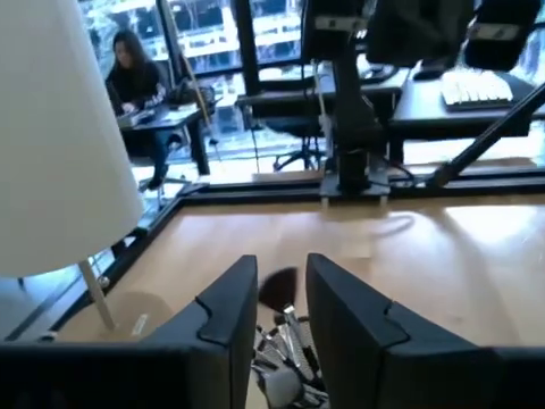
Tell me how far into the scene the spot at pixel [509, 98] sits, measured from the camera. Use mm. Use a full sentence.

From the viewpoint of this photo, the spot at pixel [509, 98] is 801 millimetres away.

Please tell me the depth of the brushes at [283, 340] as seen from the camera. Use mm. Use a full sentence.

The brushes at [283, 340] sits 298 millimetres from the camera.

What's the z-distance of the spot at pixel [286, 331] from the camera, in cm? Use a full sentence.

The spot at pixel [286, 331] has a depth from the camera of 30.3 centimetres.

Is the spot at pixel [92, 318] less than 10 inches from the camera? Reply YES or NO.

NO

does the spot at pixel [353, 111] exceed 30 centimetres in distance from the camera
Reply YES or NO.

YES

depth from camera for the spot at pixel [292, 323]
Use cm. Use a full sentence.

From the lens, the spot at pixel [292, 323] is about 30.8 centimetres away.

